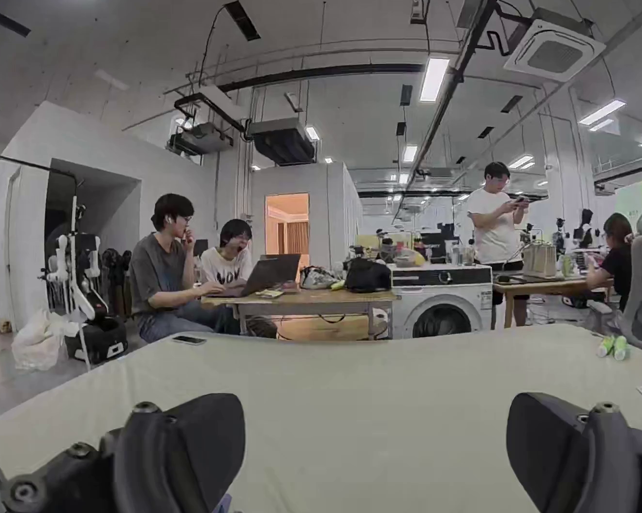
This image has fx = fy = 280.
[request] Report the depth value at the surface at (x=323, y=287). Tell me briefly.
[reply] Depth: 1.55 meters.
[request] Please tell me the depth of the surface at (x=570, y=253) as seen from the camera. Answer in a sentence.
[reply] The depth is 1.34 meters.
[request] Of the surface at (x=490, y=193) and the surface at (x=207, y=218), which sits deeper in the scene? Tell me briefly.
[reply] Farther: the surface at (x=207, y=218)
